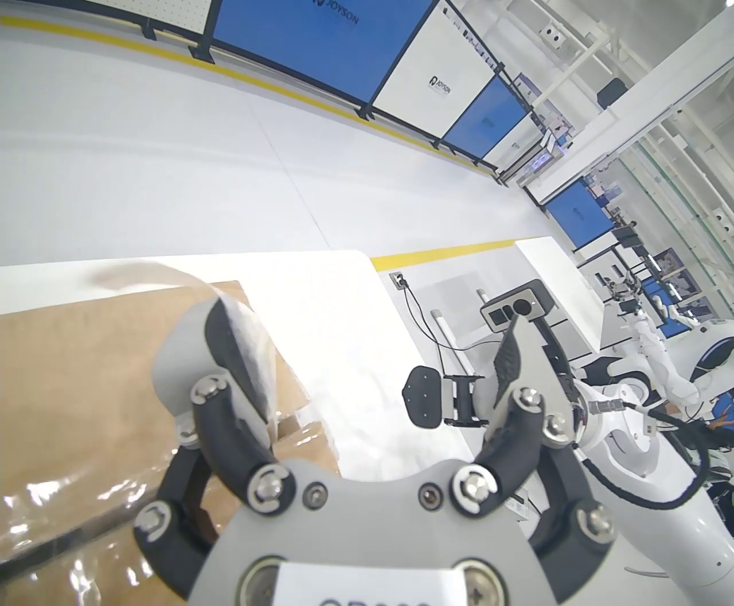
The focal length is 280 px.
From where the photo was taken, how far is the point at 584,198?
4896 millimetres

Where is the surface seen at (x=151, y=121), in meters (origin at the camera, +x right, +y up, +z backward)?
(-1.007, 0.823, -1.169)

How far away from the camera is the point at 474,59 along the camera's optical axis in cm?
265.8

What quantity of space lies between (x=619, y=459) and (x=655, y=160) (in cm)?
709.7

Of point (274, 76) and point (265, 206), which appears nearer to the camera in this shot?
point (265, 206)

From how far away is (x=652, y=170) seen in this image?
4638 millimetres

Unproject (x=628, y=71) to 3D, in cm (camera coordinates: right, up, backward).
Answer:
(422.4, 384.0, -396.1)

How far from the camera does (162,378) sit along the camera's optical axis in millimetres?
77

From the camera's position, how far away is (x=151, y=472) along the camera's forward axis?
133 mm

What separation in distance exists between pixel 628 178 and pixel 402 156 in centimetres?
513.3

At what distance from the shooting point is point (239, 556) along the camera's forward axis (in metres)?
0.049

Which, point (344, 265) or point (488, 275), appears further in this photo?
point (488, 275)

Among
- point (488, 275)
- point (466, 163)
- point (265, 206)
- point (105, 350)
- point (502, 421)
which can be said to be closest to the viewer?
point (502, 421)

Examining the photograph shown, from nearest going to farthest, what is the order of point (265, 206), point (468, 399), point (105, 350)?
point (105, 350) → point (468, 399) → point (265, 206)

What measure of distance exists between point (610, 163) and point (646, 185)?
107.1 cm

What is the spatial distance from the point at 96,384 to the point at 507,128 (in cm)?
504.6

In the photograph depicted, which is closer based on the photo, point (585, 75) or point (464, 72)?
point (464, 72)

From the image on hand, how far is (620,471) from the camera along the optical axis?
0.789 feet

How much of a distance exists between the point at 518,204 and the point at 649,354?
4277 millimetres

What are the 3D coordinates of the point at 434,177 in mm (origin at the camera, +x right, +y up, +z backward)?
(679, 1383, -2995)

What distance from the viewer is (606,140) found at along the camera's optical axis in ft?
13.807

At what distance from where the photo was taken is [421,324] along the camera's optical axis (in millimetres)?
1562

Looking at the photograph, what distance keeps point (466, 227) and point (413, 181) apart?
740mm
